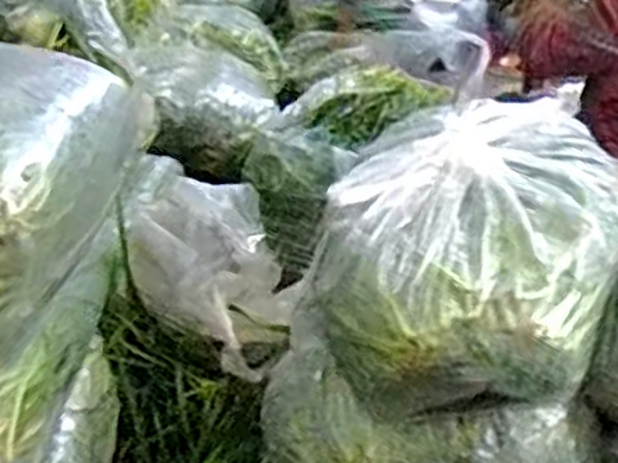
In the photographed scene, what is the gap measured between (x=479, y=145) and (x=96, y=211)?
0.443m

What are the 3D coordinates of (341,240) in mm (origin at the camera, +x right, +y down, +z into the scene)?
(36, 10, 958)

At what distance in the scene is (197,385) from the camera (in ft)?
4.288

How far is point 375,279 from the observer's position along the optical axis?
0.860 m

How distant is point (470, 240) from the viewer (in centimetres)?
86.9

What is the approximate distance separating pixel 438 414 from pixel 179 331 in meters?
0.604

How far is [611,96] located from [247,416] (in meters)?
0.741

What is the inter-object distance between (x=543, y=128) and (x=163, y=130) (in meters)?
0.962

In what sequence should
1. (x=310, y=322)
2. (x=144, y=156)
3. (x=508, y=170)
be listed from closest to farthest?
1. (x=508, y=170)
2. (x=310, y=322)
3. (x=144, y=156)

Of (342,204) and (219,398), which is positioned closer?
(342,204)

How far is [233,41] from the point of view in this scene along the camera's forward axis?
90.26 inches

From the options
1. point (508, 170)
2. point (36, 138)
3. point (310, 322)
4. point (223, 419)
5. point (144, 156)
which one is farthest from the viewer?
point (144, 156)

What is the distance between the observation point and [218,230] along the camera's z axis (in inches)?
53.54

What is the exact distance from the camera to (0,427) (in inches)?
31.32

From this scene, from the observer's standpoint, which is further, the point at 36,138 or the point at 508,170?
the point at 508,170

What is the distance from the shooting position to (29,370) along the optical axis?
34.26 inches

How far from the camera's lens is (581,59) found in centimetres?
133.5

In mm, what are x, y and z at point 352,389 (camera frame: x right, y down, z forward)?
(48, 177, 945)

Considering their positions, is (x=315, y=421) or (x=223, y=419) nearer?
(x=315, y=421)

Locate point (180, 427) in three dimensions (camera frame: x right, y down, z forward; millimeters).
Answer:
(-193, 295, 1258)

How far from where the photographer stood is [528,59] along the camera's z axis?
1.555 m

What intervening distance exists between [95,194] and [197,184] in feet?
1.358

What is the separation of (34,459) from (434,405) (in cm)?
42.1
